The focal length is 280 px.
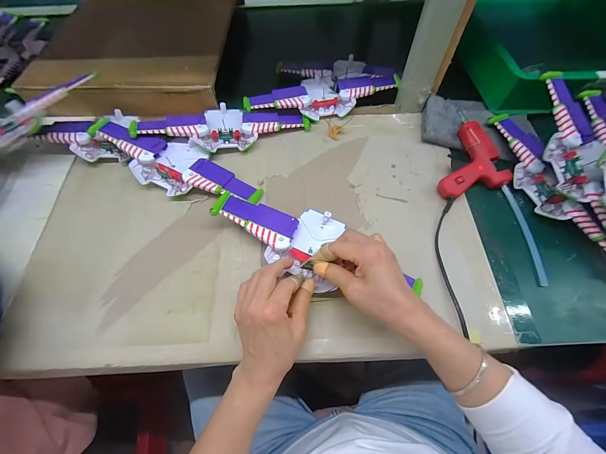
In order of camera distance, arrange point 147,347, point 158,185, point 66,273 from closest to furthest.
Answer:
point 147,347 < point 66,273 < point 158,185

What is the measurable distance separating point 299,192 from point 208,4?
56.4cm

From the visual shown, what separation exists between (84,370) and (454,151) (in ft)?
2.06

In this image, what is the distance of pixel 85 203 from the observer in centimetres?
44.0

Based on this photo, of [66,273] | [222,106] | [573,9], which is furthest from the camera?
[573,9]

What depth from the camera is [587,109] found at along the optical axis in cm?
46.8

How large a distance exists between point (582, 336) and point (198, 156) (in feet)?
1.95

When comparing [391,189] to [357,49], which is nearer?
[391,189]

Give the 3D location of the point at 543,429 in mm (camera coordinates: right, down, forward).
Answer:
(217, 184, 256)

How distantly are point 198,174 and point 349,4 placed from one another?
690mm

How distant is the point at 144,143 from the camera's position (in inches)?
18.09

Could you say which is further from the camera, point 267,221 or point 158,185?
point 158,185

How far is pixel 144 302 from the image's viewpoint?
0.37 metres

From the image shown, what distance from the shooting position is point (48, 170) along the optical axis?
48.9cm

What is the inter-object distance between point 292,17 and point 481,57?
1.796 ft

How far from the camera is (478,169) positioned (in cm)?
44.3

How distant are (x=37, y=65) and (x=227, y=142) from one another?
15.91 inches

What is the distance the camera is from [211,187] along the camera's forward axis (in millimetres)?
434

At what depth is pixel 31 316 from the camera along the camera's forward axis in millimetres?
361

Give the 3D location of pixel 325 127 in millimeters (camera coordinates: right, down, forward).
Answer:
(41, -181, 515)

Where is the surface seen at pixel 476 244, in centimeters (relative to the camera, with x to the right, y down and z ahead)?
(25.1, 2.5, 40.9)

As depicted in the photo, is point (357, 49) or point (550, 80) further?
point (357, 49)

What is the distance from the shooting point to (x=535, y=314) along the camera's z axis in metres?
0.36
